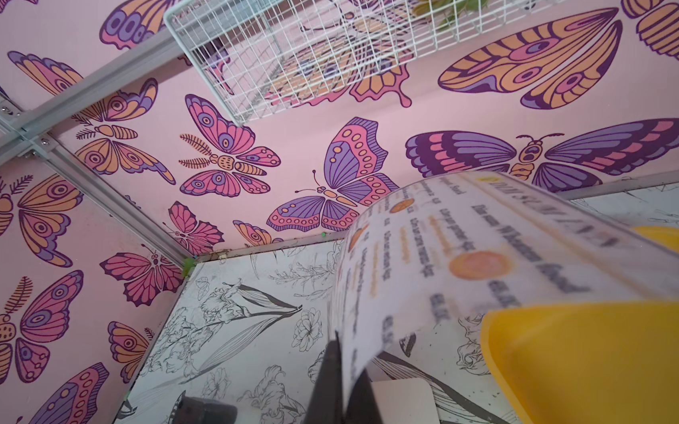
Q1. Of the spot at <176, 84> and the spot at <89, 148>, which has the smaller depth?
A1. Looks like the spot at <176, 84>.

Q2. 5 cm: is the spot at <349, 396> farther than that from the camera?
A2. Yep.

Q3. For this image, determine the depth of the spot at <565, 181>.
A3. About 44.0 cm from the camera.

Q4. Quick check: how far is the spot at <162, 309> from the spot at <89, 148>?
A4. About 38.1 cm.

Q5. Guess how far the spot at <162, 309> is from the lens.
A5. The camera is 68.3 cm from the spot at <162, 309>.

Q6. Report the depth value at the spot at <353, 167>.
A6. 47.7 cm from the camera.

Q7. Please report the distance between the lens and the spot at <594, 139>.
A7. Roughly 38.7 cm.

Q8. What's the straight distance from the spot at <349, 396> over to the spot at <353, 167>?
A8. 42.5 cm or so.

